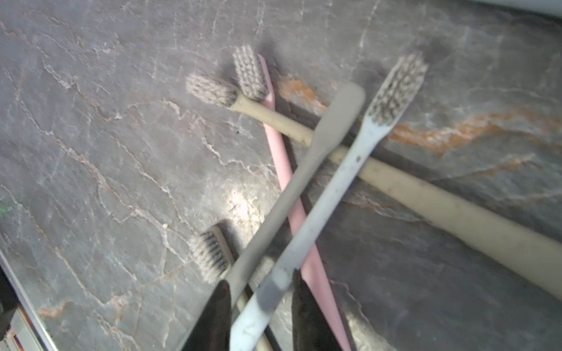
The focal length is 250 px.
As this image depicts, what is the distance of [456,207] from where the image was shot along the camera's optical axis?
8.9 centimetres

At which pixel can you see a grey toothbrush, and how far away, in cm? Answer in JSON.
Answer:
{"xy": [302, 177], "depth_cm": 9.7}

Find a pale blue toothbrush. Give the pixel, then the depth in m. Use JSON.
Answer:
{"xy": [337, 192], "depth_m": 0.093}

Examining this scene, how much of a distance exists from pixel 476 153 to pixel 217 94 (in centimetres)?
9.9

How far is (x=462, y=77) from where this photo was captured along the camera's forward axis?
0.296ft

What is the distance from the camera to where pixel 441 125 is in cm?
9.4

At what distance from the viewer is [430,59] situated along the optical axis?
0.302 feet

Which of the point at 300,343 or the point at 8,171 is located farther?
the point at 8,171

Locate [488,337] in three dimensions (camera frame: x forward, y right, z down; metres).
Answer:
(0.099, 0.072, 0.052)

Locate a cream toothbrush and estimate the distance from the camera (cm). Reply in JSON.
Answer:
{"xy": [440, 200], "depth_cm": 9.0}

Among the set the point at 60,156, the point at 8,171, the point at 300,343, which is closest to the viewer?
the point at 300,343

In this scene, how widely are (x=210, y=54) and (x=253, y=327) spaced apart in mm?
118

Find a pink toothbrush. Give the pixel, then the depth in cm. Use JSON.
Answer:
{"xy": [281, 158], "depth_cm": 10.8}

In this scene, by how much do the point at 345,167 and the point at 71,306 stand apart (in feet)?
0.703

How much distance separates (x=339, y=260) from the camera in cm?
11.1

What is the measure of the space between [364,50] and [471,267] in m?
0.083

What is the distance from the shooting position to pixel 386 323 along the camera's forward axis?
0.109m

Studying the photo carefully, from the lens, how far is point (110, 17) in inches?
5.31

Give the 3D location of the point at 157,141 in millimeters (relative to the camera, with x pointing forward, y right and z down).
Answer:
(134, -70, -18)

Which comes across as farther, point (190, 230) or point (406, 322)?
point (190, 230)

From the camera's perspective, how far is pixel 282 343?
0.124m
